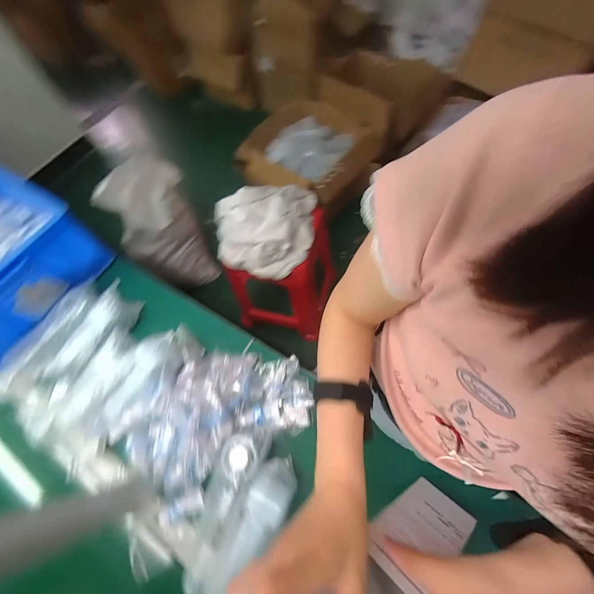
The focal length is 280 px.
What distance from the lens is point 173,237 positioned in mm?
1253

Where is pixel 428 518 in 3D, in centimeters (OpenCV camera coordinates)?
(15.2, 25.6, 32.1)

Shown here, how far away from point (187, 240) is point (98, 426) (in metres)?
0.98

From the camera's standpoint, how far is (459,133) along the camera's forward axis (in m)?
0.14

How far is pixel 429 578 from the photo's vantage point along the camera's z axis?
245 mm

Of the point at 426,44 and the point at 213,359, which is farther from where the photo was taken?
the point at 426,44

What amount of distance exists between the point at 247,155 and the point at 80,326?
1233mm

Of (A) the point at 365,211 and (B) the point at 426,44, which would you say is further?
(B) the point at 426,44

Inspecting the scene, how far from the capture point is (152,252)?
49.56 inches

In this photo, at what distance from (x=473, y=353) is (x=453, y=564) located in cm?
22.6

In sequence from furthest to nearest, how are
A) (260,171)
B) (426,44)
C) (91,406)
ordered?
(426,44)
(260,171)
(91,406)

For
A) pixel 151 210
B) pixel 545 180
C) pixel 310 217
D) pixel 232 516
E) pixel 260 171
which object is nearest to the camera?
pixel 545 180

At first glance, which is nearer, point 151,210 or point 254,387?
point 254,387

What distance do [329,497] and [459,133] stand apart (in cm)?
27.9

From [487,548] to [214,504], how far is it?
351 mm

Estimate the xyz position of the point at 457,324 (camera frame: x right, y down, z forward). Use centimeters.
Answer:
(9.7, 1.6, 16.7)

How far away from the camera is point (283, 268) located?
0.84m

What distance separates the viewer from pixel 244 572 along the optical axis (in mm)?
196

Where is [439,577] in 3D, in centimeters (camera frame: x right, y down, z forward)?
(12.5, 24.6, 24.3)

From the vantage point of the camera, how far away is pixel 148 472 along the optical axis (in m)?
0.45

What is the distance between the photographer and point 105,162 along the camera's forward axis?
1.80 metres

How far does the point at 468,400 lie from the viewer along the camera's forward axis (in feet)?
0.63

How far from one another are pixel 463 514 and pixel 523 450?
0.813ft
